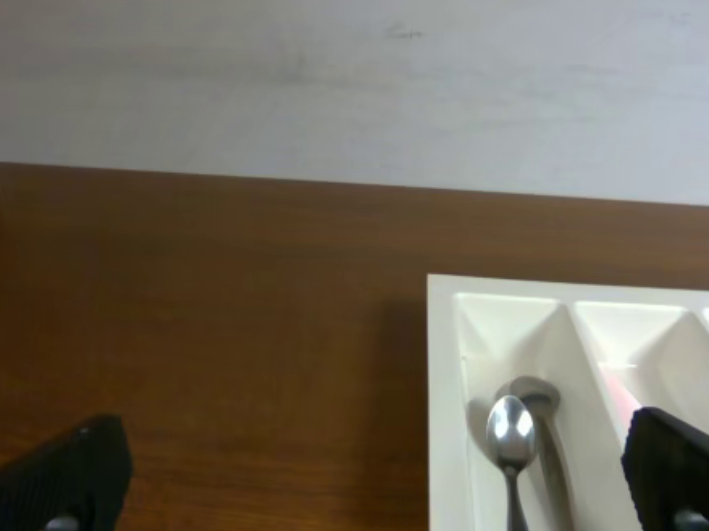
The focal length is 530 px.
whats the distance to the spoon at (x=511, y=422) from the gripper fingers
about 0.218m

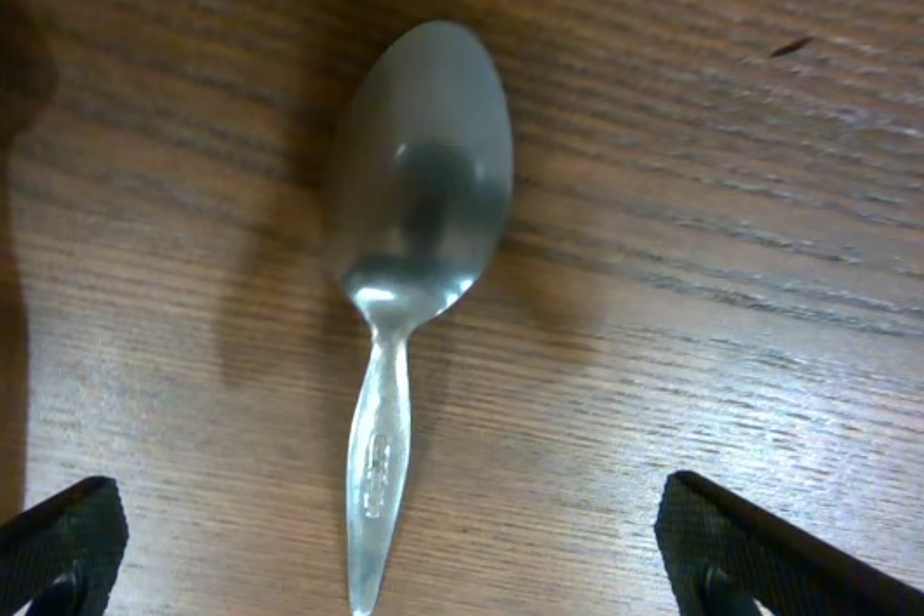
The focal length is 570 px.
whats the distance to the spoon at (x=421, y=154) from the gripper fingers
about 0.057m

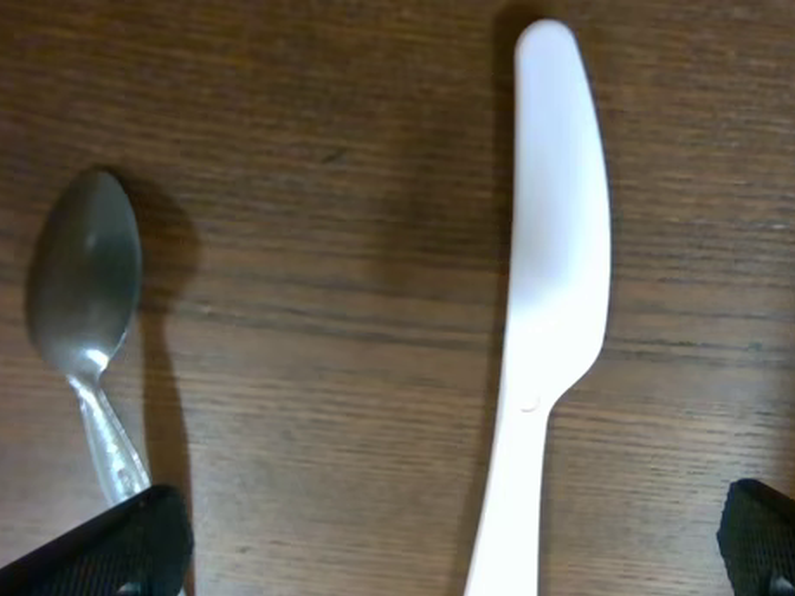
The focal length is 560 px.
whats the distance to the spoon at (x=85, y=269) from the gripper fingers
about 0.092m

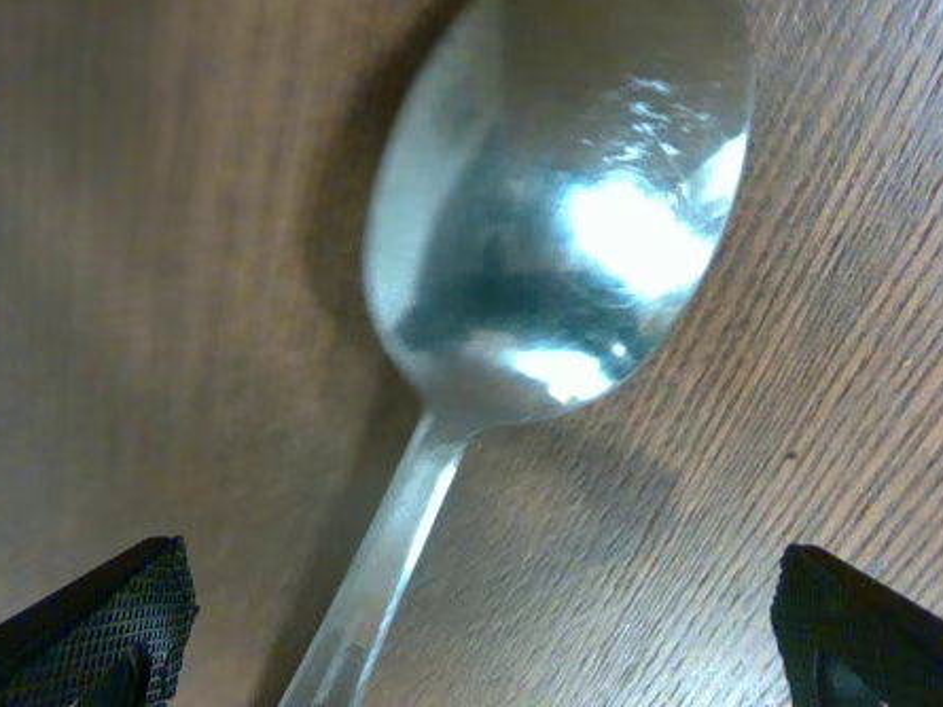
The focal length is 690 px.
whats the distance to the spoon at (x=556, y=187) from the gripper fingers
about 0.054m

